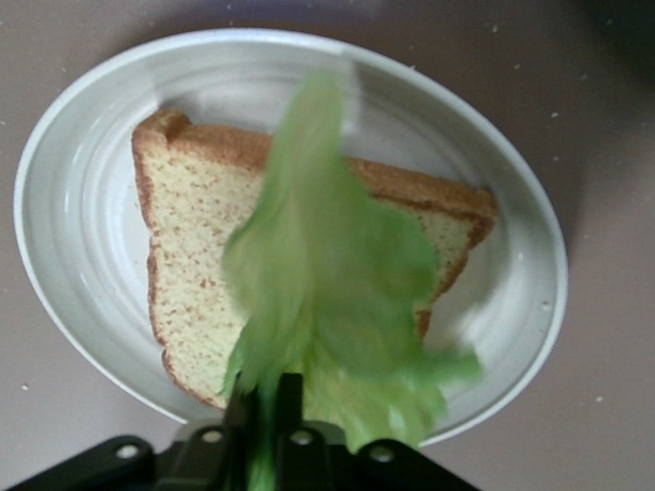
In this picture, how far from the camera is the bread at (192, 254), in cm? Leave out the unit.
17.2

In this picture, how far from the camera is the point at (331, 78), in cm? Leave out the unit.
13.7

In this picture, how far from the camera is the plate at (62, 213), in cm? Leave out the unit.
17.7

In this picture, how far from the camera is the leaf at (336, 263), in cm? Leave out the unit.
14.5

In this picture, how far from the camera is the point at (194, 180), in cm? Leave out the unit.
15.5

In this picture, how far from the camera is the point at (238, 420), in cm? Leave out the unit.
12.9

